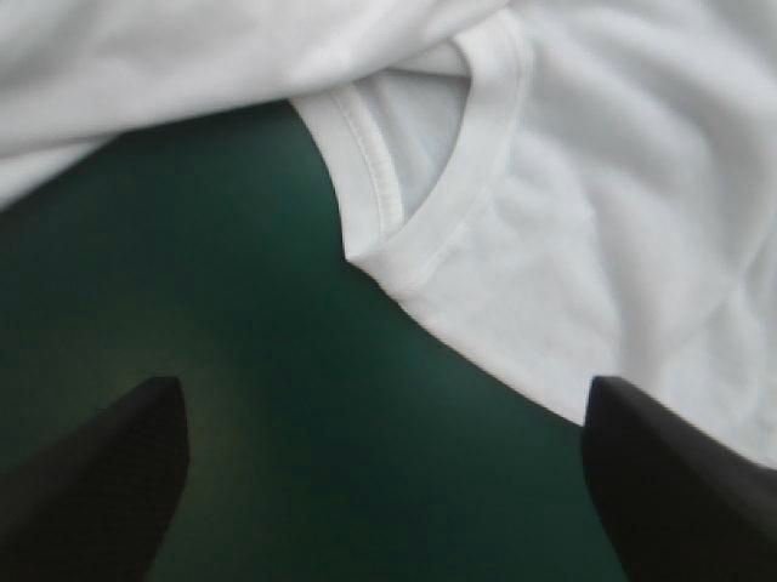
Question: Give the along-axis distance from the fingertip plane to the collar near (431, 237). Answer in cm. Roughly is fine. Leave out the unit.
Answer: 13

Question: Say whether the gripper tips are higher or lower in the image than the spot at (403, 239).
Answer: lower

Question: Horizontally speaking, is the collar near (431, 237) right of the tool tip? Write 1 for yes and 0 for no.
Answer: 1

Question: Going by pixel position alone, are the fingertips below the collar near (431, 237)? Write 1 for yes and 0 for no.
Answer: 1

